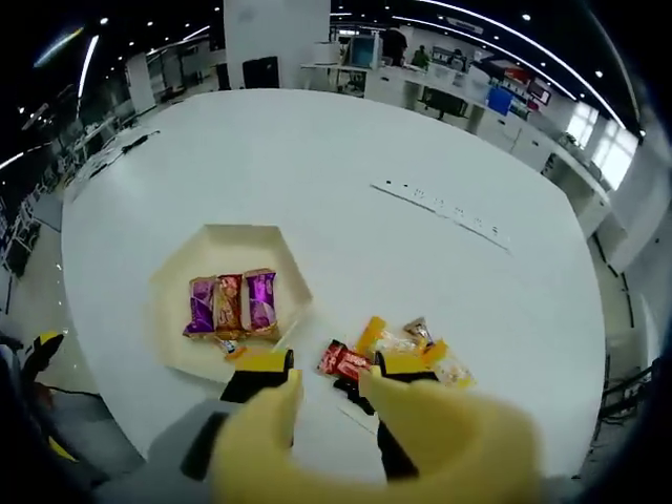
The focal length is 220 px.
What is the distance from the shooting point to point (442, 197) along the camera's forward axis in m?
0.381

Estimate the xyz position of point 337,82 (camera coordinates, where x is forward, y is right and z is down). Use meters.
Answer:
(2.445, 0.053, -2.439)

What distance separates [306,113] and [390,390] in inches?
29.48

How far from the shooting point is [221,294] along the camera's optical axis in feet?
0.748

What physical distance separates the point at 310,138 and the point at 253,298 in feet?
1.418

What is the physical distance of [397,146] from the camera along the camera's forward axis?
0.492 metres

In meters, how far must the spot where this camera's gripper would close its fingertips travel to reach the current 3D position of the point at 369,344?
0.098

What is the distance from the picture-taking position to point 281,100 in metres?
0.724

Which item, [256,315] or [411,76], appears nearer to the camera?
[256,315]

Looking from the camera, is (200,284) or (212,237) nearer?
(200,284)

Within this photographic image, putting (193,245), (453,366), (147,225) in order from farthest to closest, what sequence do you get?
(147,225)
(193,245)
(453,366)

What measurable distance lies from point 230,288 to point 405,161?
1.424 feet

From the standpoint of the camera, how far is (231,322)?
0.690 ft

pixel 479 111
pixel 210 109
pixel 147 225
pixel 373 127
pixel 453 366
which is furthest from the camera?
pixel 479 111

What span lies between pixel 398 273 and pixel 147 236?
1.412 feet

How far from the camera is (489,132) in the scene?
141.0cm

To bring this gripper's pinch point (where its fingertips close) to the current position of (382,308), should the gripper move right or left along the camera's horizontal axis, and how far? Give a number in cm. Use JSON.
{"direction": "right", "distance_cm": 4.7}

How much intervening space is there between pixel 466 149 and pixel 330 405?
734 millimetres

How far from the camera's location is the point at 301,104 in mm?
680

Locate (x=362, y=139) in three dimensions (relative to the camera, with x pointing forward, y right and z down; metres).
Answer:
(0.502, 0.073, -0.290)

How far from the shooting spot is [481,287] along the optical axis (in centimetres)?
27.1

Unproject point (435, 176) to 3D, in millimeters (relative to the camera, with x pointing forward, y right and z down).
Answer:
(422, 219, -167)

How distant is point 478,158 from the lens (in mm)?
521

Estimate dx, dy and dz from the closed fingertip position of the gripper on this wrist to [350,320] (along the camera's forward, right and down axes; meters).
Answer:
(0.114, 0.007, 0.020)

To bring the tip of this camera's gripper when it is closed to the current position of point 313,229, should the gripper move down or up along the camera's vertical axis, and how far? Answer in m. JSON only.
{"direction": "up", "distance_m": 0.091}

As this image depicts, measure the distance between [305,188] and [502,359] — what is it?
1.352ft

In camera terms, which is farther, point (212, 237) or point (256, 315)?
point (212, 237)
